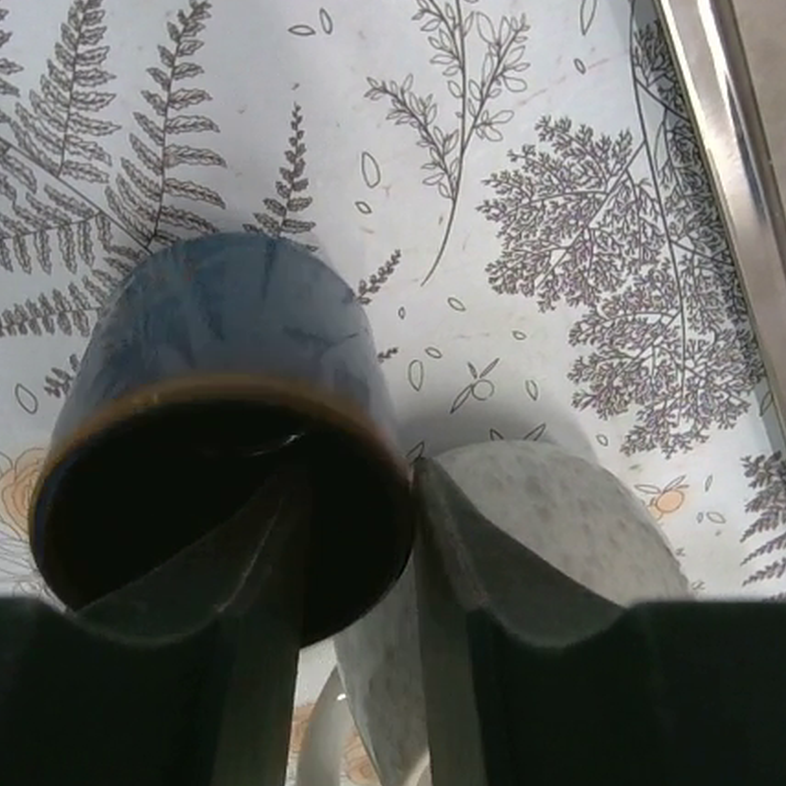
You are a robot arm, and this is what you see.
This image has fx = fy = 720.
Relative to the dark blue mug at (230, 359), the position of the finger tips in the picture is lower.
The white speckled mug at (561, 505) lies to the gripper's right.
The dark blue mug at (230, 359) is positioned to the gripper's left.
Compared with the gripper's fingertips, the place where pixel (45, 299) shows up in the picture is higher.
